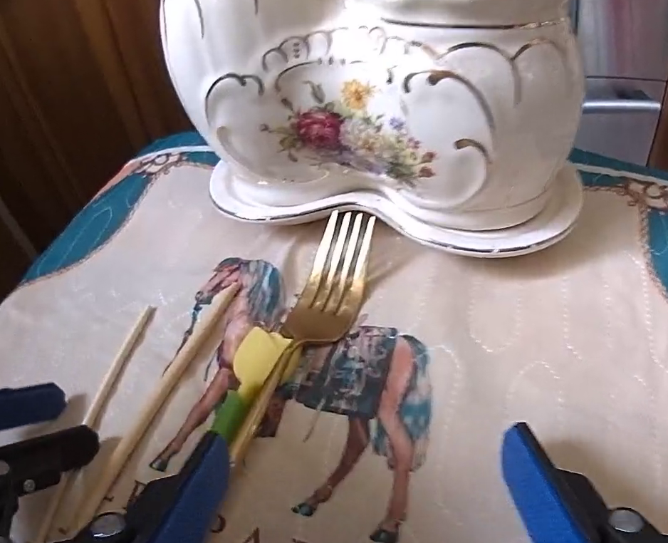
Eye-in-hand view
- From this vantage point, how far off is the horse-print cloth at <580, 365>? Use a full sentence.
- The distance from the camera to the horse-print cloth at <580, 365> is 136 mm.
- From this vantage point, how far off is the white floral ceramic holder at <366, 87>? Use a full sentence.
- The distance from the camera to the white floral ceramic holder at <366, 87> is 137 mm.
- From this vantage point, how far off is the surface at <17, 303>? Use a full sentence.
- The distance from the camera to the surface at <17, 303> is 225 mm.
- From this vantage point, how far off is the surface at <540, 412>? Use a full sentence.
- The distance from the camera to the surface at <540, 412> is 128 mm.
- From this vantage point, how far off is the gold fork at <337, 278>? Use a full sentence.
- The distance from the camera to the gold fork at <337, 278> is 187 mm.
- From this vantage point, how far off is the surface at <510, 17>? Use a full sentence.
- The distance from the camera to the surface at <510, 17> is 104 mm.
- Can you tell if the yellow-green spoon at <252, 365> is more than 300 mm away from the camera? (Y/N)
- N
